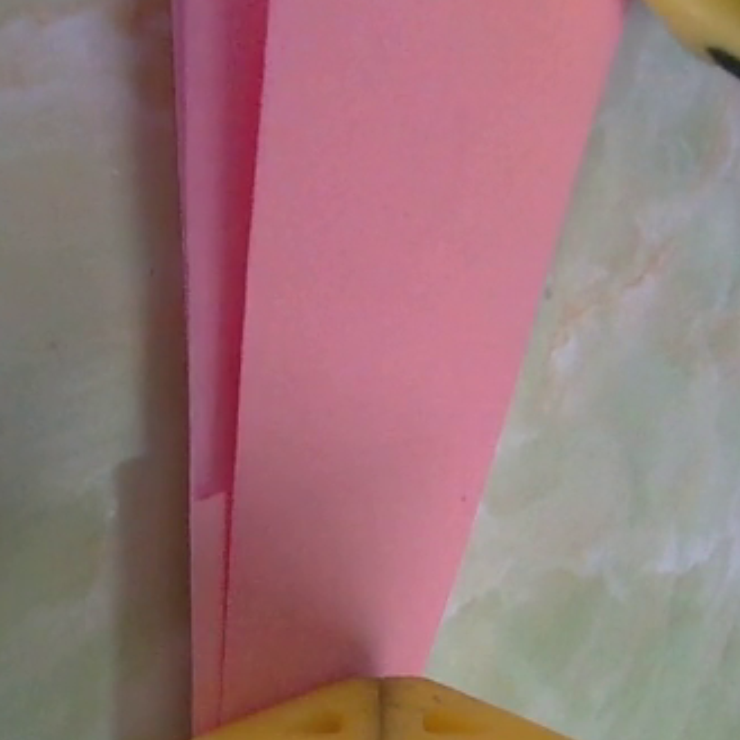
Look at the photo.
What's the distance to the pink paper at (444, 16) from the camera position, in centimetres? About 7.9 centimetres.
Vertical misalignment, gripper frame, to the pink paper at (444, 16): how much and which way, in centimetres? Up: 6.3 centimetres.
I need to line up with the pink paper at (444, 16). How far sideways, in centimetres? Right: 0.5 centimetres.
